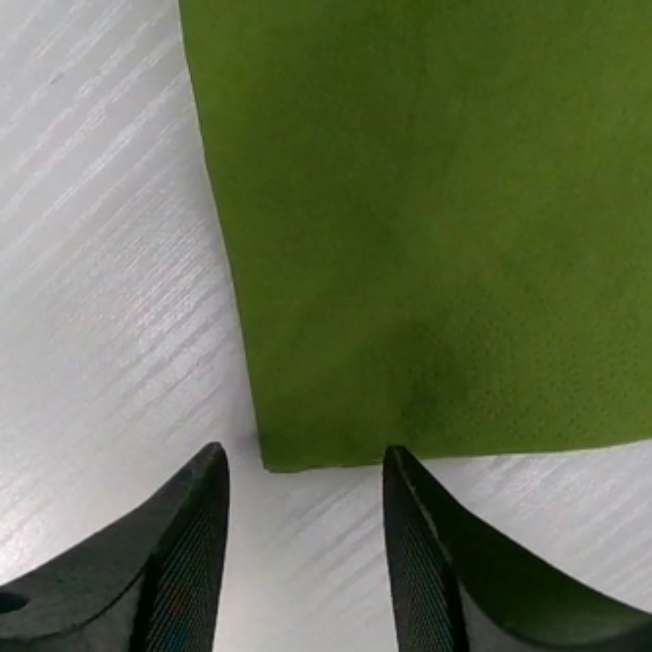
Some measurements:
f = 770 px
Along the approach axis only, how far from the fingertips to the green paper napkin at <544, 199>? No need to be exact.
Approx. 0.03 meters.
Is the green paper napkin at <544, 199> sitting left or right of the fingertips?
Right.
